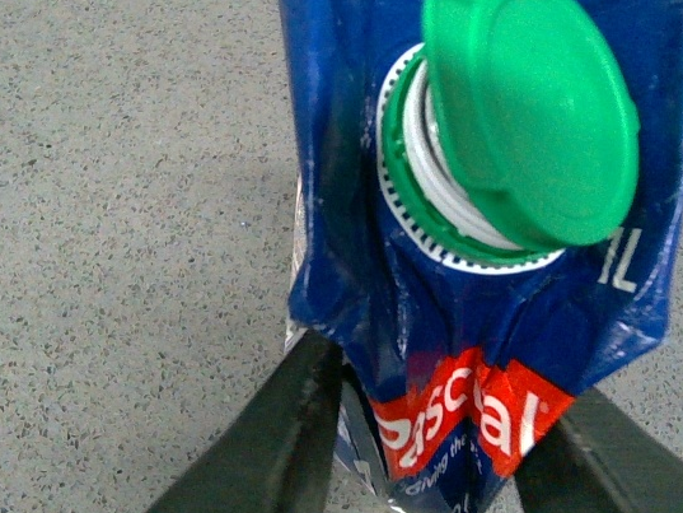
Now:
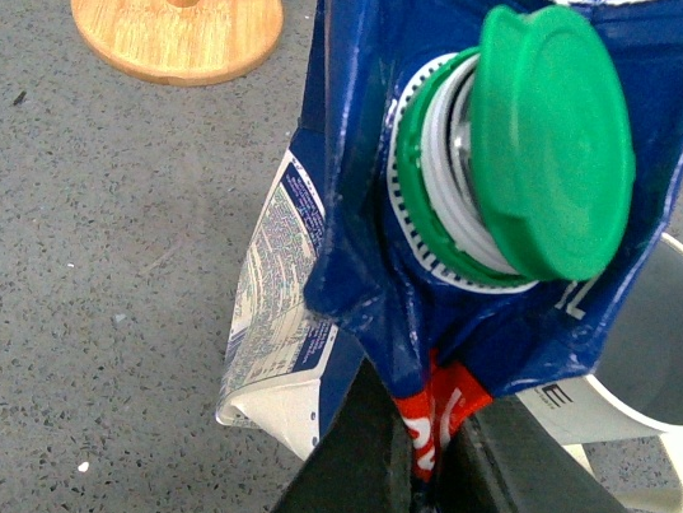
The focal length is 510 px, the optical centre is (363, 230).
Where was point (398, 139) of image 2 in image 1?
moved
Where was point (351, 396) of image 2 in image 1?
on the gripper
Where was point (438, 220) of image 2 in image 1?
moved
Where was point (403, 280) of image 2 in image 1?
moved
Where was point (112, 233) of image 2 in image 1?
hidden
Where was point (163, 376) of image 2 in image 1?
hidden
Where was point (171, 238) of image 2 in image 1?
hidden
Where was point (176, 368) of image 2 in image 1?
hidden
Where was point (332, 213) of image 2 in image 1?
moved
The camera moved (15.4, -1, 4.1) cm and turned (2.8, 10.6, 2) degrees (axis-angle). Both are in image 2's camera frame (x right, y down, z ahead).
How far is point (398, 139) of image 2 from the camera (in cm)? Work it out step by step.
Match in image 1: it moved, so can't triangulate
Depth by eye ≈ 6.4 cm
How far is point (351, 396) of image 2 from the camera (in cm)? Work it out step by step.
Match in image 1: it moves with the camera, so can't triangulate
Depth by eye ≈ 7.3 cm
